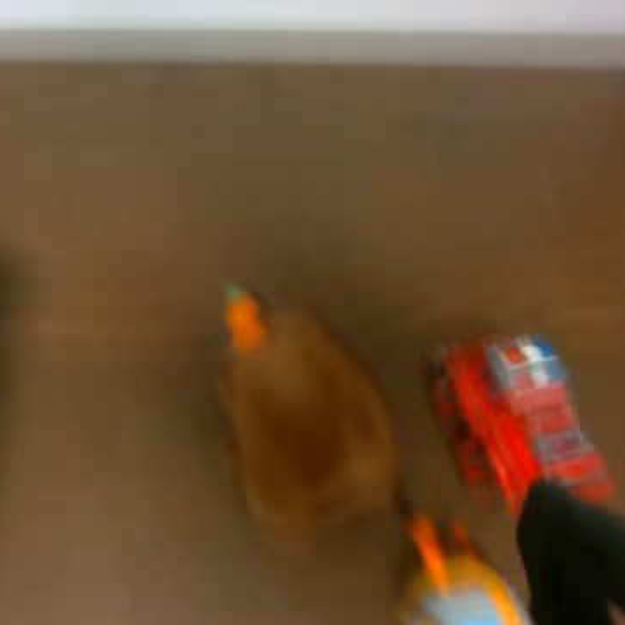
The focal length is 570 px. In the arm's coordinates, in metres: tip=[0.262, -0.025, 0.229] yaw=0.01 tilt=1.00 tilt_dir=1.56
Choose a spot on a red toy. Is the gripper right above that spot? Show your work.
Red toy: at (502, 400)
Going straight down, the gripper lands at: (226, 623)
Gap right in the picture ≈ 0.149 m
Gap up in the picture ≈ 0.107 m
Picture right, in the arm's axes = (cos(yaw), sin(yaw)) = (cos(0.01), sin(0.01)) = (1.000, 0.010)
Picture up, in the arm's axes = (-sin(yaw), cos(yaw)) = (-0.010, 1.000)
Move = gap right × picture right + gap up × picture up = 0.149 × (1.000, 0.010) + 0.107 × (-0.010, 1.000) = (0.148, 0.108) m
Target = tip + move = (0.262, -0.025) + (0.148, 0.108) = (0.410, 0.083) m
Length of the move = √(0.148² + 0.108²) = 0.183 m
Lined up (within 0.02 m)? 0.183 ≥ 0.02, so no
